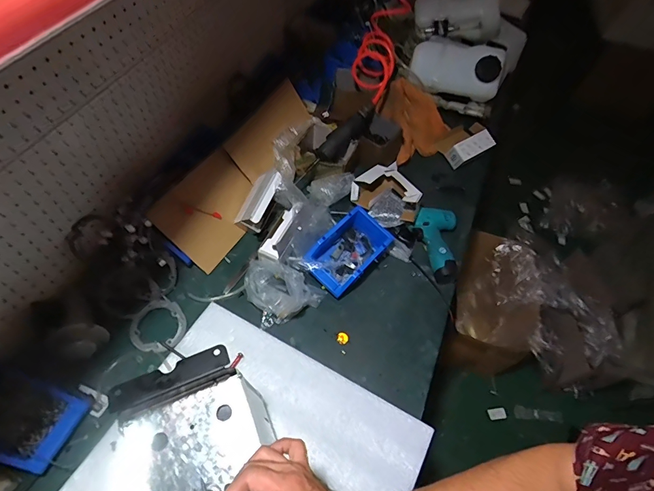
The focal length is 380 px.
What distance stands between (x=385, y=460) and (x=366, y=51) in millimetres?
998

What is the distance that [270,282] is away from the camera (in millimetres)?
818

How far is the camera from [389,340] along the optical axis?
81.1 centimetres

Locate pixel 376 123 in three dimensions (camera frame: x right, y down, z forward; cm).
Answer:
(13.5, -33.3, 105.2)

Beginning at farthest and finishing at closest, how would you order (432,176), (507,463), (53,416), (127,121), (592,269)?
(592,269), (432,176), (127,121), (53,416), (507,463)

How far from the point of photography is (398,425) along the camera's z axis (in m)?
0.698

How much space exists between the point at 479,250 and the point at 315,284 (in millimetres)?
904

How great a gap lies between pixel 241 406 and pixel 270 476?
0.113m

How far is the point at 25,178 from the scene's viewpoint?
62.1 cm

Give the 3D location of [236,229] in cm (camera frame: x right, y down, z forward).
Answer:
(-21.3, -3.8, 90.5)

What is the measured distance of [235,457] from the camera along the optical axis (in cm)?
44.1

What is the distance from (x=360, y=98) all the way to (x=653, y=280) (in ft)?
4.157

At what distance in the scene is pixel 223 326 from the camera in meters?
0.784

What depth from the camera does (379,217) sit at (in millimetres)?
935

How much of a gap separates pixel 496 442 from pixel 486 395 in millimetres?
164

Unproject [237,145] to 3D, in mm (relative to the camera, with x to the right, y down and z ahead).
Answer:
(-208, -232, 898)

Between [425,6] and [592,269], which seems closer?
[425,6]

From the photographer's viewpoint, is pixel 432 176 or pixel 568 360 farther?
pixel 568 360

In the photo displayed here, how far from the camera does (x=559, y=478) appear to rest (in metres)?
0.349

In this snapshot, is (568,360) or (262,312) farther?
(568,360)

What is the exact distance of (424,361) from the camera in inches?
30.71

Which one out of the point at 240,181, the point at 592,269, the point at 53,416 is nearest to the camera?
the point at 53,416

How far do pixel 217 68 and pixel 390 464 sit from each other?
97.6 cm
